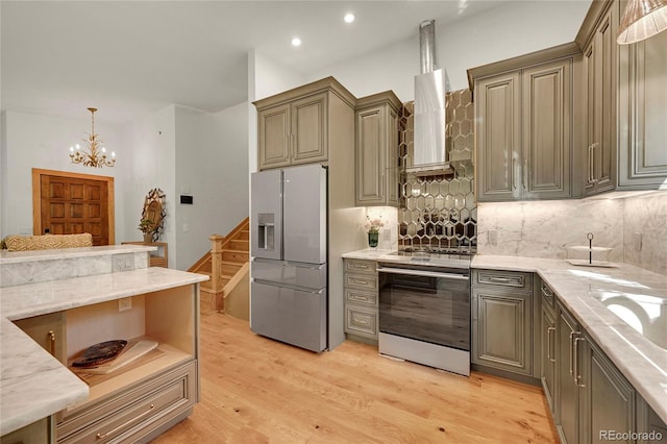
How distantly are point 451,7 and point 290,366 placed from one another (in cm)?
371

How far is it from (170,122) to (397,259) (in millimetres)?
4759

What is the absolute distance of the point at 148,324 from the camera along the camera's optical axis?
6.66 ft

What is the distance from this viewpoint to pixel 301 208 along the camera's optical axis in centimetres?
276

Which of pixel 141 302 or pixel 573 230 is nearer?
pixel 141 302

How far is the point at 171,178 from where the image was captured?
5.04 m

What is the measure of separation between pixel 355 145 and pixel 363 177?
1.25 feet

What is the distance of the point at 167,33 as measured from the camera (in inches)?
122

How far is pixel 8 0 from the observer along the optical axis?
2582 mm

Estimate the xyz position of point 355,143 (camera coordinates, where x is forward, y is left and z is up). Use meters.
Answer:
(3.20, -0.25, 0.88)

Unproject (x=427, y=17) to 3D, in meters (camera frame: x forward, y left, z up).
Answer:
(2.89, -0.96, 2.08)

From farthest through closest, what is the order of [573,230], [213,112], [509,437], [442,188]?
[213,112], [442,188], [573,230], [509,437]

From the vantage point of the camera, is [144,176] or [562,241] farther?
[144,176]

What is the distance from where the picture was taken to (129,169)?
598cm

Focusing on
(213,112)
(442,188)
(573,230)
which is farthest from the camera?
(213,112)

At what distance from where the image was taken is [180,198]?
5062 mm

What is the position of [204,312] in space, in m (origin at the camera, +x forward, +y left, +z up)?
(4.01, 1.81, -1.27)

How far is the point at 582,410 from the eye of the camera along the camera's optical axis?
1.18m

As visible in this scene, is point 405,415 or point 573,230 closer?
point 405,415

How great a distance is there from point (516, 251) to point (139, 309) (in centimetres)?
319

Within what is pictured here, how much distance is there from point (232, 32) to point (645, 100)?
11.3 feet

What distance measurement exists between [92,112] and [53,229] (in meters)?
2.27

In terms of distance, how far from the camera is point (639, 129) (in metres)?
1.45
